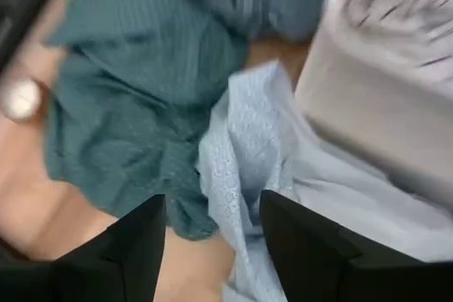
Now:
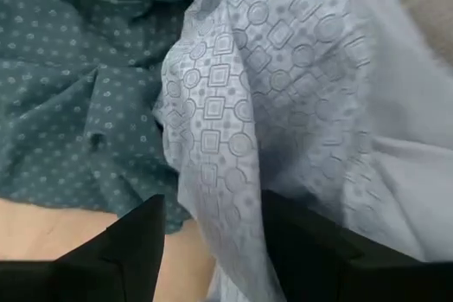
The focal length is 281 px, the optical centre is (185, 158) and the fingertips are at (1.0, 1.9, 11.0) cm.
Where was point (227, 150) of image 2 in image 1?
[226, 185]
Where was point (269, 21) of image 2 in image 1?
[244, 130]
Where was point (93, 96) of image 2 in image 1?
[164, 158]
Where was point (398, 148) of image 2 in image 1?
[310, 183]
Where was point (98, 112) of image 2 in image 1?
[166, 166]
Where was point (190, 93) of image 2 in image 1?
[211, 159]
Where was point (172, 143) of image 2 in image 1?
[204, 182]
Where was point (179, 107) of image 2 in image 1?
[206, 165]
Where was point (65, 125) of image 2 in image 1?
[148, 174]
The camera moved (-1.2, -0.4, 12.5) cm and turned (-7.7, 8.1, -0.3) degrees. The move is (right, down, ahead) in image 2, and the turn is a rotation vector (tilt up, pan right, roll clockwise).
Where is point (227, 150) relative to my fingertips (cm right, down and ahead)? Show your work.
In image 1: (226, 185)
Lens distortion: small
Without the rotation = (226, 185) rotated by (7.7, -8.1, 0.3) degrees = (186, 147)
Disparity in x = 186 - 227 = -41 px
Pixels from centre = 186 - 185 = 1 px
Depth = (focal length * move right - pixels from centre * move ahead) / disparity = (281 * (-1.2) - 1 * 12.5) / (-41) = (-337.2 - 12.5) / (-41) = -349.7 / (-41) = 8.5 cm
Right of the camera = (x - centre x) * depth / focal length = (227 - 185) * 8.5 / 281 = 1.3 cm
Down from the camera = (y - centre y) * depth / focal length = (150 - 158) * 8.5 / 281 = -0.2 cm
From the fingertips = (right, down, depth) - fingertips = (1.3, -0.2, 8.5) - (1.0, 1.9, 11.0) = (0.3, -2.1, -2.5) cm
Between the fingers? no
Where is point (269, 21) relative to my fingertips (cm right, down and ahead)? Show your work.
In image 1: (244, 130)
Lens distortion: small
Without the rotation = (244, 130) rotated by (7.7, -8.1, 0.3) degrees = (204, 92)
Disparity in y = 92 - 21 = 71 px
Pixels from centre = 92 - 158 = -66 px
Depth = (focal length * move down - pixels from centre * move ahead) / disparity = (281 * (-0.4) - (-66) * 12.5) / 71 = (-112.4 - (-825)) / 71 = 712.6 / 71 = 10.0 cm
Right of the camera = (x - centre x) * depth / focal length = (269 - 185) * 10.0 / 281 = 3.0 cm
Down from the camera = (y - centre y) * depth / focal length = (21 - 158) * 10.0 / 281 = -4.9 cm
From the fingertips = (right, down, depth) - fingertips = (3.0, -4.9, 10.0) - (1.0, 1.9, 11.0) = (2.0, -6.8, -1.0) cm
Between the fingers? no
